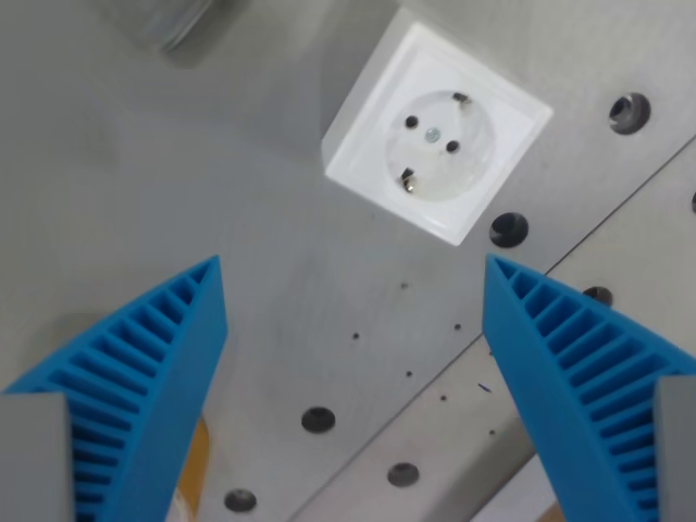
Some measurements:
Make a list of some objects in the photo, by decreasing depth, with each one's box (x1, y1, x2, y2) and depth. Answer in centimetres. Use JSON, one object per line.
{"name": "yellow object", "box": [178, 419, 210, 513], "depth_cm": 32.0}
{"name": "white power socket", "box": [322, 8, 552, 246], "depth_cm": 25.0}

